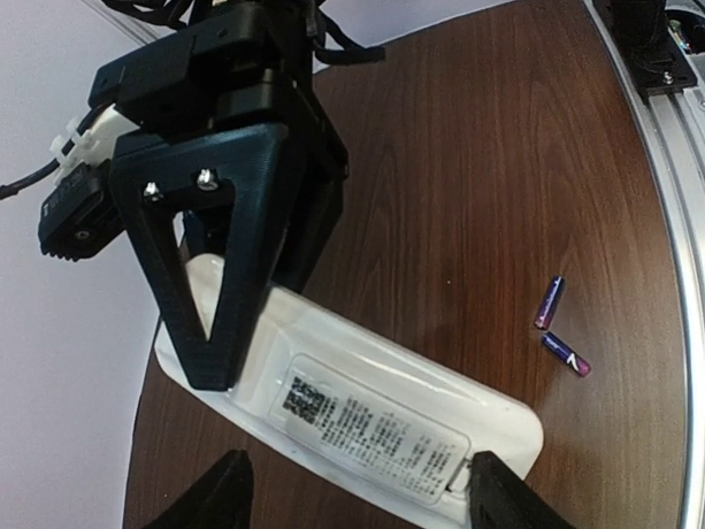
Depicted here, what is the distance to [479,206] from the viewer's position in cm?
35.2

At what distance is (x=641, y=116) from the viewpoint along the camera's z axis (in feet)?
0.927

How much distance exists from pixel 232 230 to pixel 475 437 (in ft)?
0.287

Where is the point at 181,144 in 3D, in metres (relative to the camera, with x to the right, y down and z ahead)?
(-0.051, -0.036, 0.104)

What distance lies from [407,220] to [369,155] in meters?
0.120

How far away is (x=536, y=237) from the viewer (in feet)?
1.006

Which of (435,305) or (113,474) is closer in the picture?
(435,305)

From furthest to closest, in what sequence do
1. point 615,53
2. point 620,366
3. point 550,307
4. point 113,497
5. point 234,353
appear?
1. point 113,497
2. point 615,53
3. point 550,307
4. point 620,366
5. point 234,353

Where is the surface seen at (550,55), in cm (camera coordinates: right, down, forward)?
(23.2, -24.7, 37.1)

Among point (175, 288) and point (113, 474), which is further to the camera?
point (113, 474)

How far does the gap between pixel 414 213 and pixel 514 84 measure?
7.68 inches

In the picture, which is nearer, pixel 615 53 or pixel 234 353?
pixel 234 353

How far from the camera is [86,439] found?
0.484 m

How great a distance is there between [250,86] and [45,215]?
122 millimetres

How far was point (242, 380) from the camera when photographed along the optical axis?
0.369ft

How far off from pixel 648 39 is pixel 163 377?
0.768 meters

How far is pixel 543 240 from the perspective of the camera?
0.302 m

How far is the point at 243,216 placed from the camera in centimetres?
10.2

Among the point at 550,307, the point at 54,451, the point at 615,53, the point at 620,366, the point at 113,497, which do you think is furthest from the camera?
the point at 113,497

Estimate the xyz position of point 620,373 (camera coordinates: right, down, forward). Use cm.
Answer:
(19.4, 7.8, 22.7)

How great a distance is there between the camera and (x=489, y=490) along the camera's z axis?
75mm

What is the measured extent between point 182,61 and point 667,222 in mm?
338

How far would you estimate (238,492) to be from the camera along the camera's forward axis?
8.2 centimetres
